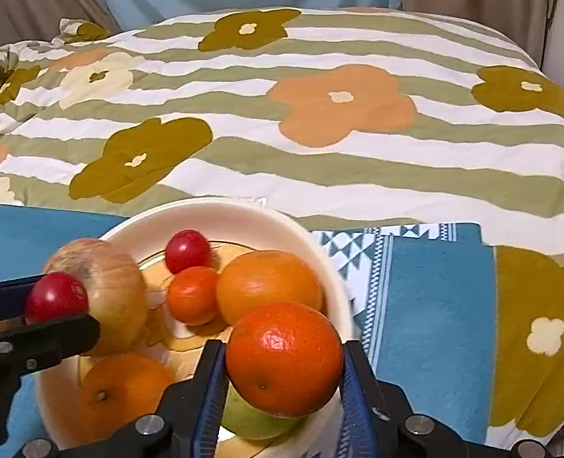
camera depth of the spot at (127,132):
761 mm
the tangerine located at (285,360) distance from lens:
100 mm
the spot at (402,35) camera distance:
836 mm
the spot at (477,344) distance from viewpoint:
197 mm
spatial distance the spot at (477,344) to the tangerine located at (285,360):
154 mm
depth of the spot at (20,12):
1242 mm
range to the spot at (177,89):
840 mm
